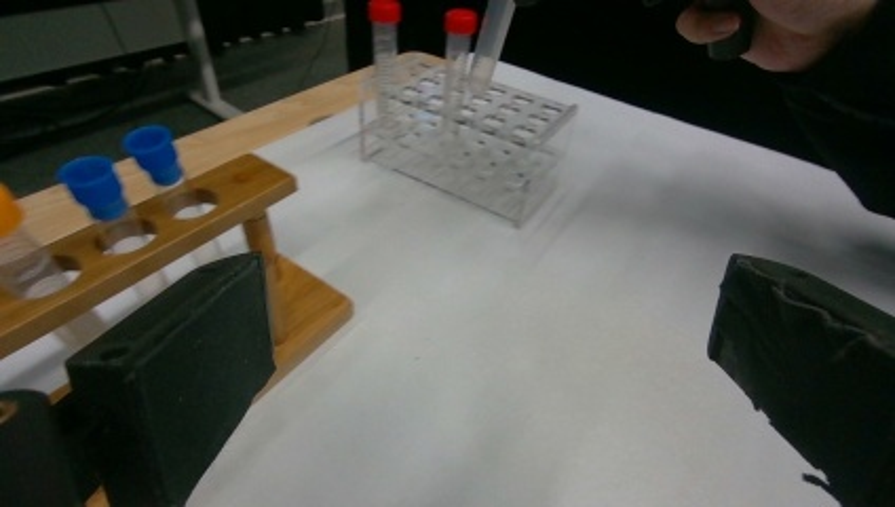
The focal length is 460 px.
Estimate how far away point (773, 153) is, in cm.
48.1
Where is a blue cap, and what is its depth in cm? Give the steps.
Position in the image: (85, 174)
Edge pixels: (80, 157), (103, 220)
Apparent size = √((103 − 80)² + (220 − 157)²) = 67 px
True size ≈ 2.3 cm
Depth = focal length × true size / apparent size = 460 × 2.3 / 67 = 15.8 cm
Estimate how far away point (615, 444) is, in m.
0.230
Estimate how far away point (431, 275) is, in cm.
30.6
